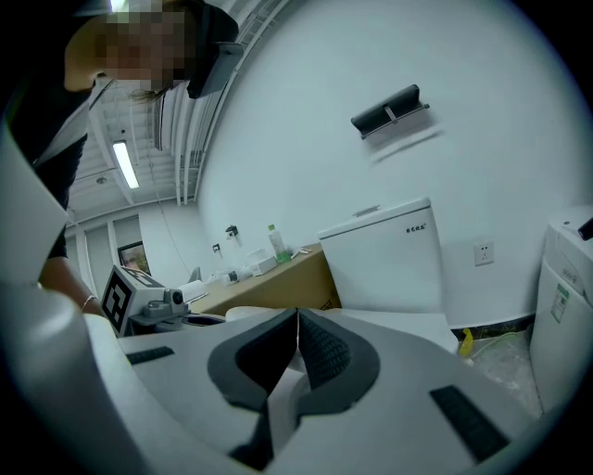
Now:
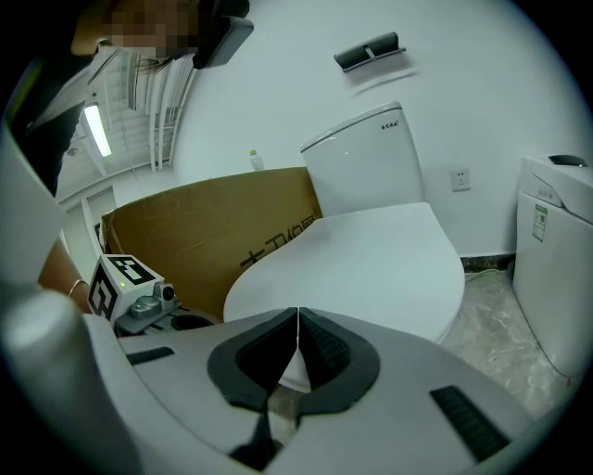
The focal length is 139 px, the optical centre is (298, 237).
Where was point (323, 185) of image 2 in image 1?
[343, 275]
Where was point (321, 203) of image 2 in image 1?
[340, 292]
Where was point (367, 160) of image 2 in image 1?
[389, 262]
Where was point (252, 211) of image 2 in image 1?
hidden
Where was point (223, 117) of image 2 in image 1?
[244, 172]
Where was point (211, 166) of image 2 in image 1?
[233, 215]
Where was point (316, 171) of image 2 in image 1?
[335, 261]
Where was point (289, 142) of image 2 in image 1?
[307, 208]
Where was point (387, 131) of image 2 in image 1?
[412, 234]
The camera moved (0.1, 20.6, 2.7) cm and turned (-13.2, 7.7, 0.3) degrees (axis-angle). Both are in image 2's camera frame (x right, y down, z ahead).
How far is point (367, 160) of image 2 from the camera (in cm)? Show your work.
Same point in image 1: (389, 262)
Lens distortion: too large to triangulate
Estimated depth ≈ 35.1 cm
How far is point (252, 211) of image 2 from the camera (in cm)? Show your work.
Same point in image 1: hidden, so can't triangulate
Estimated depth ≈ 35.1 cm
